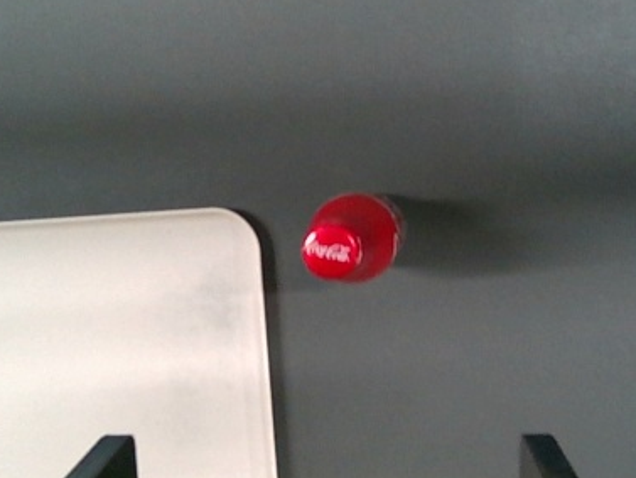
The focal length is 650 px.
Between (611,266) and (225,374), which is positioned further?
(225,374)

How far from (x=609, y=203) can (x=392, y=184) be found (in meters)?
0.155

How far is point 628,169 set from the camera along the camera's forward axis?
0.443 meters

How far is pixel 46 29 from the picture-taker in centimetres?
50.4

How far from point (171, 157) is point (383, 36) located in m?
0.182

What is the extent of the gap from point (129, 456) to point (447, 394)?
36.7 cm

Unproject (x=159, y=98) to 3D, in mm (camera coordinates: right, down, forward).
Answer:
(-118, -105, 494)

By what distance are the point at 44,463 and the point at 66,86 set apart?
29.6 centimetres

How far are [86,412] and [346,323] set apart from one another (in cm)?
21.8

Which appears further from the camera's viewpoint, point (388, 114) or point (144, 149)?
point (144, 149)

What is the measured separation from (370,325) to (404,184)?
0.348 feet

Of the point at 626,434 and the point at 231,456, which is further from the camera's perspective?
the point at 231,456

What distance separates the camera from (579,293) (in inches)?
17.93

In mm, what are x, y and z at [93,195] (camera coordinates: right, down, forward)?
(-171, -34, 508)

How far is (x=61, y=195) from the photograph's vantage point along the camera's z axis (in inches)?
20.17

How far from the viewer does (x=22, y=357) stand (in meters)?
0.528

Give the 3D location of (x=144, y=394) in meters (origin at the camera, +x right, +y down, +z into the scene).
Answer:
(-0.133, 0.120, 0.514)

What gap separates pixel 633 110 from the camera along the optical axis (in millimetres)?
440

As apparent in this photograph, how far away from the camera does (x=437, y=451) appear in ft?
1.577

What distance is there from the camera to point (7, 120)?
515mm

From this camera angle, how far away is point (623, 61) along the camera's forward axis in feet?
1.438
